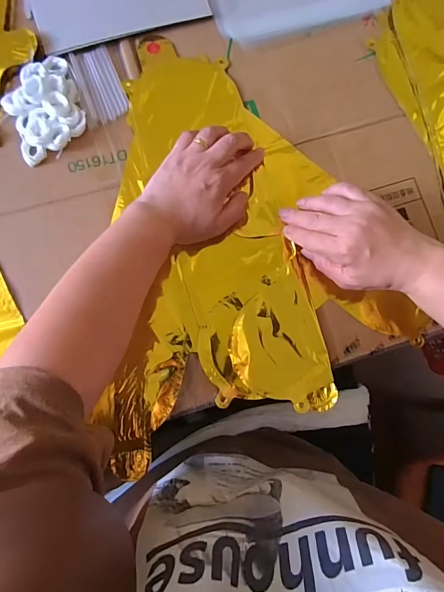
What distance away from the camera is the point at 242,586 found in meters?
0.232

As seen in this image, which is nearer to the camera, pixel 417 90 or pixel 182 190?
pixel 182 190

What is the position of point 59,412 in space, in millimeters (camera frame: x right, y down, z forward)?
(-104, 74, 239)

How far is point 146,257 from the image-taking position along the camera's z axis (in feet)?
1.050

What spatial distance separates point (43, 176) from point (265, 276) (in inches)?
10.23

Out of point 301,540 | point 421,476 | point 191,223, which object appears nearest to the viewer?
point 301,540

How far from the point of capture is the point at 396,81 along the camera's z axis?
0.441 meters

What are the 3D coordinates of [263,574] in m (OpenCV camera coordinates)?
(0.028, 0.184, 0.245)

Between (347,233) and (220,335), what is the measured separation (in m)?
0.161

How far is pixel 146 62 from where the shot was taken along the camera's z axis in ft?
1.411

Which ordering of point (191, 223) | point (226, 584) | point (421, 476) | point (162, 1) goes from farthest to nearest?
1. point (421, 476)
2. point (162, 1)
3. point (191, 223)
4. point (226, 584)

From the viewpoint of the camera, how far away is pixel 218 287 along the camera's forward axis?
403 mm

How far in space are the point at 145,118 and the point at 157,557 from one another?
0.412 metres

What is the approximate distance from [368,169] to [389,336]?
191mm

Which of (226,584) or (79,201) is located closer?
(226,584)

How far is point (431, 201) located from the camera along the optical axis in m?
0.424

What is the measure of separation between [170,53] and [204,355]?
344mm

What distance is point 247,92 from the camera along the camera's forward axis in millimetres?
435

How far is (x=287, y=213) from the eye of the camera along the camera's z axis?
1.309ft

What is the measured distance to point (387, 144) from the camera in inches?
17.06

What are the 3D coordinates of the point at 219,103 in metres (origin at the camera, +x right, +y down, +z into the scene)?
(-0.002, -0.218, 0.430)

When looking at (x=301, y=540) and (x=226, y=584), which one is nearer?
(x=226, y=584)

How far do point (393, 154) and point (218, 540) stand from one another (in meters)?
0.426
